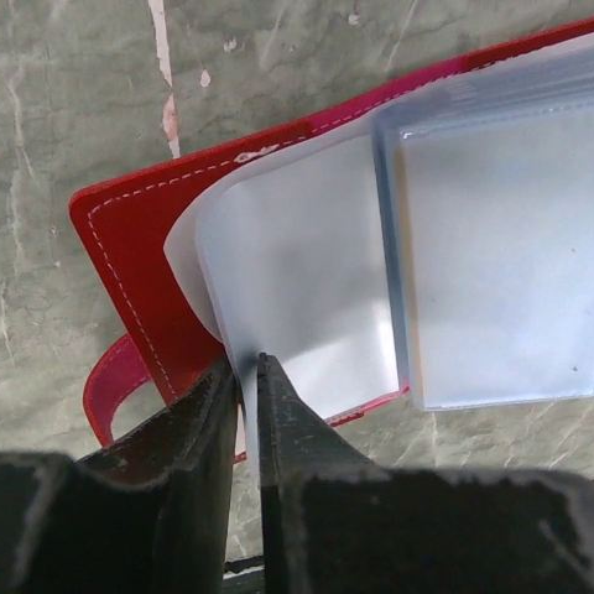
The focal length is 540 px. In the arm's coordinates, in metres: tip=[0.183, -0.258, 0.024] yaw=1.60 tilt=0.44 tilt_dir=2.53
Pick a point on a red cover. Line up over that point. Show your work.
Red cover: at (126, 209)
Going straight down, the gripper lands at: (236, 333)
Offset right in the image ≈ -0.027 m
Offset up in the image ≈ 0.044 m
Image right, in the arm's axes = (cos(yaw), sin(yaw)) = (cos(1.60), sin(1.60)) = (-0.029, 1.000)
Image up, in the arm's axes = (-sin(yaw), cos(yaw)) = (-1.000, -0.029)
Move = offset right × image right + offset up × image up = -0.027 × (-0.029, 1.000) + 0.044 × (-1.000, -0.029) = (-0.043, -0.028) m
Goal = tip + move = (0.183, -0.258) + (-0.043, -0.028) = (0.140, -0.286) m
Distance to move = √((-0.043)² + (-0.028)²) = 0.051 m
Lined up to begin with (within 0.02 m)? 0.051 ≥ 0.02, so no
